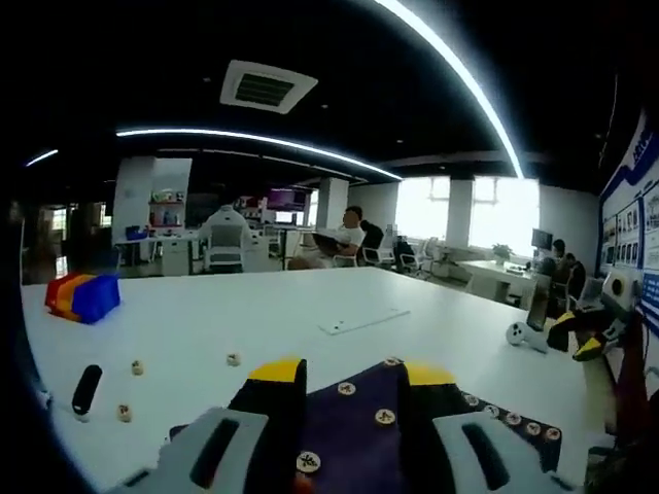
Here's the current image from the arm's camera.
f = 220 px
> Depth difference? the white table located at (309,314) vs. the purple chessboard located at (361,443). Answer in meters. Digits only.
0.373
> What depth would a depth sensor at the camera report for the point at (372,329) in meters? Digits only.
0.505
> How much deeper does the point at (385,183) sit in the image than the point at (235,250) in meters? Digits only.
3.670
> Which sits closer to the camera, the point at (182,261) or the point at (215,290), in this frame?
point at (215,290)
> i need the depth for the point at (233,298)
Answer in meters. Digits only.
0.592
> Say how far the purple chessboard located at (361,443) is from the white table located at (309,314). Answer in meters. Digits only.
0.397
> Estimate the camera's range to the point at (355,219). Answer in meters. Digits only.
2.658
